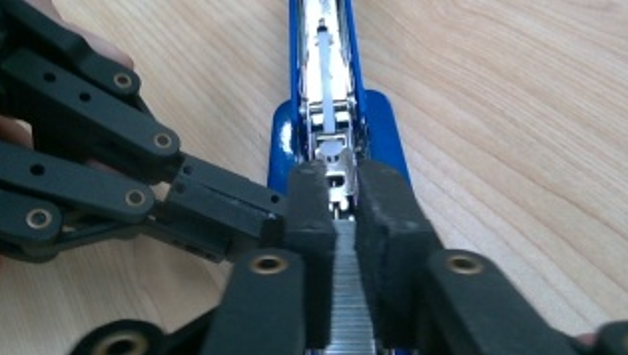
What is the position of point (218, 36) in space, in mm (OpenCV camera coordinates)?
(-50, -73, 223)

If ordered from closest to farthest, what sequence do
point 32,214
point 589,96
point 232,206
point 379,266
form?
point 379,266, point 32,214, point 232,206, point 589,96

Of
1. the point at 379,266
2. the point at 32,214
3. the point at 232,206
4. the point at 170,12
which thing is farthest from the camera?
the point at 170,12

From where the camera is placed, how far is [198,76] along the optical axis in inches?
8.24

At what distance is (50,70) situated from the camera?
0.376 feet

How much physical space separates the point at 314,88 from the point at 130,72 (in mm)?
60

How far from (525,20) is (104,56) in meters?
0.18

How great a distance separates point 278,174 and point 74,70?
74mm

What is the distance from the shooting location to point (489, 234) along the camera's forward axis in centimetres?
15.1

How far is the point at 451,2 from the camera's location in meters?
0.21

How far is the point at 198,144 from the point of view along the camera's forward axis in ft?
0.61

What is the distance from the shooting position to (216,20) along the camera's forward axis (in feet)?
0.75

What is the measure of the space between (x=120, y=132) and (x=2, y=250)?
0.132 ft

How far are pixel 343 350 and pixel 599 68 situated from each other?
0.17 m

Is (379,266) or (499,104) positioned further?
(499,104)

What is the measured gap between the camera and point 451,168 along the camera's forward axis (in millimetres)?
166

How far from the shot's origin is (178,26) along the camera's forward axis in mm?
231

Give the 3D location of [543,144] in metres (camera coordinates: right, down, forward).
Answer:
(0.088, -0.013, 0.167)

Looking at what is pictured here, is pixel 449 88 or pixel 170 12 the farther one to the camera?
pixel 170 12

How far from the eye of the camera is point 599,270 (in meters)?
0.14

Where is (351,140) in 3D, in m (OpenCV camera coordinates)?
(0.011, -0.011, 0.131)

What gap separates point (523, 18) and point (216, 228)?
17.4cm

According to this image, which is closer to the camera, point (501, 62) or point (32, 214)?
point (32, 214)
